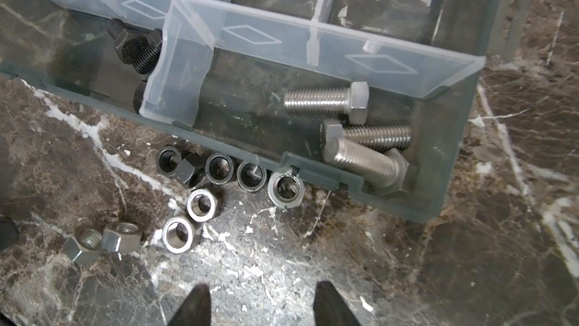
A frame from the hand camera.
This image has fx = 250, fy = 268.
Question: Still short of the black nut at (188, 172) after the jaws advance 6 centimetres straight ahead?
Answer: yes

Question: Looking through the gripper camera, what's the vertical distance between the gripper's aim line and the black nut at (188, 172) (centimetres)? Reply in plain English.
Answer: In the eye-in-hand camera, the up/down gap between the gripper's aim and the black nut at (188, 172) is 0.4 centimetres up.

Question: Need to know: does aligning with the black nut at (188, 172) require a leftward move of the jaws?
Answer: yes

